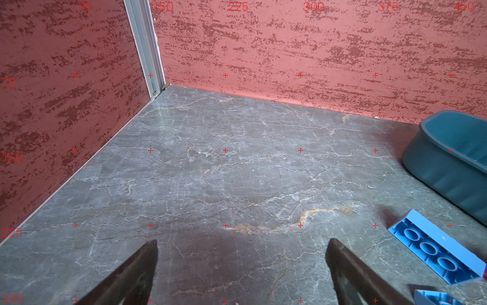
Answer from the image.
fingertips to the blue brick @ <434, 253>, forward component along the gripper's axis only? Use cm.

5.2cm.

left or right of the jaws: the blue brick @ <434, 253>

Right.

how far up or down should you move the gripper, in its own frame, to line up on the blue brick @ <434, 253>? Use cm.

Down 8.3cm.

